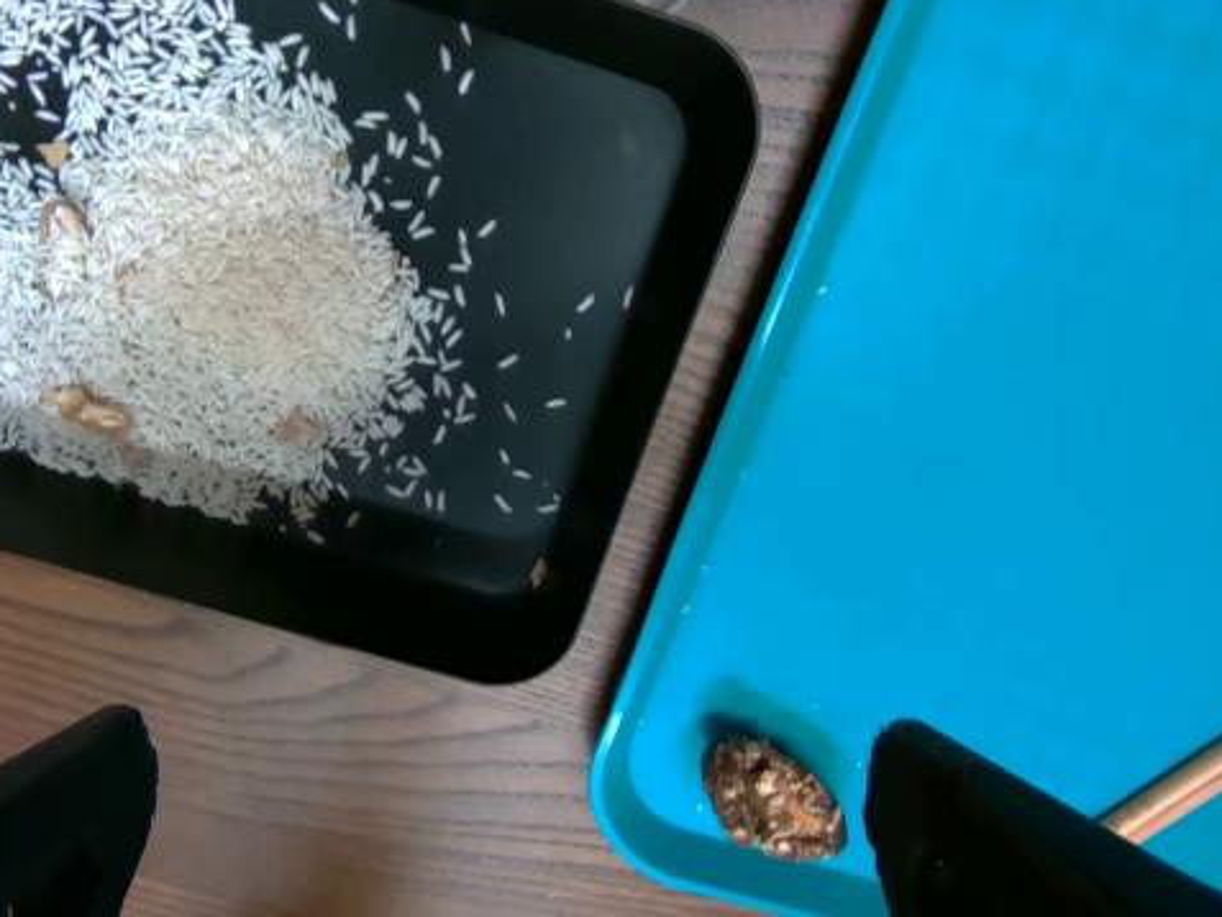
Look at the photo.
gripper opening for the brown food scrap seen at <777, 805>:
0.034 meters
